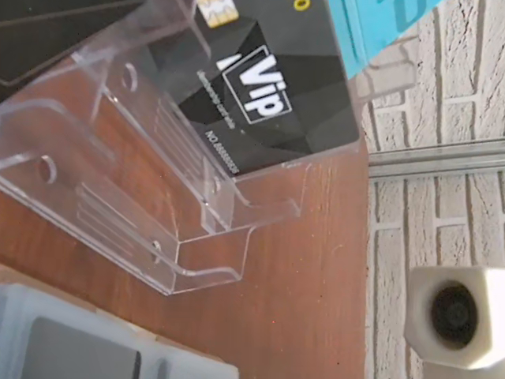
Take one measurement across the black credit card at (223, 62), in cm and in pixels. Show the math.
True size ≈ 5.2 cm
Endpoints: (158, 81), (334, 32)
Size in the image = √((334 - 158)² + (81 - 32)²) = 183 px
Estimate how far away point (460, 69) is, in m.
0.696
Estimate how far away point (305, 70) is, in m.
0.161
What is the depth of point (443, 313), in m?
0.185
